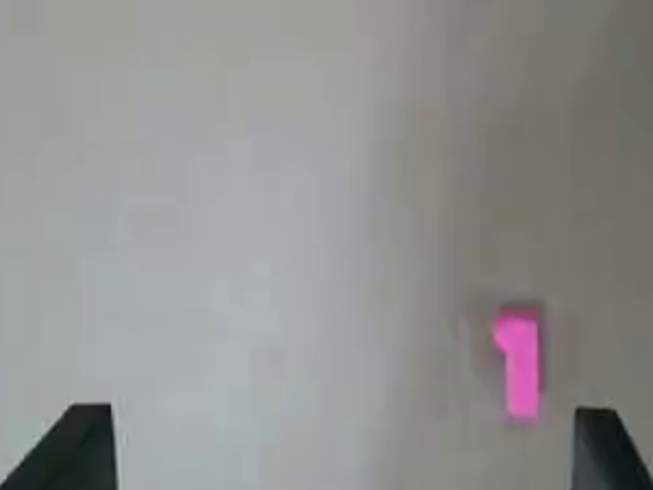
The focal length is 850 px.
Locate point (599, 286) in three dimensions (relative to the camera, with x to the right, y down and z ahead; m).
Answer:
(0.102, 0.015, 0.312)

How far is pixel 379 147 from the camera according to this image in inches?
12.39

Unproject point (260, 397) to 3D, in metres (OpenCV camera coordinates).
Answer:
(-0.025, 0.059, 0.344)

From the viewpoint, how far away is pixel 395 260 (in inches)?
12.71

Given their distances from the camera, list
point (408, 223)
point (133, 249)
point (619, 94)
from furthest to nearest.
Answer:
point (133, 249), point (408, 223), point (619, 94)

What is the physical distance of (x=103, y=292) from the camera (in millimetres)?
346

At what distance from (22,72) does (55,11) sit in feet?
0.09

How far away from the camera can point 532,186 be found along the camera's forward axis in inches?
12.14

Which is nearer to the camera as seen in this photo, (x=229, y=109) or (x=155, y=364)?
(x=229, y=109)

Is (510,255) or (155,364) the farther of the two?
(155,364)

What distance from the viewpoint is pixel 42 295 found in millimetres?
351

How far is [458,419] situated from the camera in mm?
332

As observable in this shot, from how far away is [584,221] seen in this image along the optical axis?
0.31m

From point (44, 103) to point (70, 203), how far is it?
0.04 m

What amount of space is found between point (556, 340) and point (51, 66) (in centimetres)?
22.0

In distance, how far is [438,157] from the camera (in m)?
0.31

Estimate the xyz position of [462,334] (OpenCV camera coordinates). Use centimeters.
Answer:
(5.2, 3.3, 32.4)

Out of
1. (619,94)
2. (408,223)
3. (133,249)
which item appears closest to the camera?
(619,94)

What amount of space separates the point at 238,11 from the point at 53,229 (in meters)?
0.11

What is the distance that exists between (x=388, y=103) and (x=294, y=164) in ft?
0.14

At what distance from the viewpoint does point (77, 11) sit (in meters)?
0.32

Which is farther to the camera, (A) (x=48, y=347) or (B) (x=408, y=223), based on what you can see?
(A) (x=48, y=347)
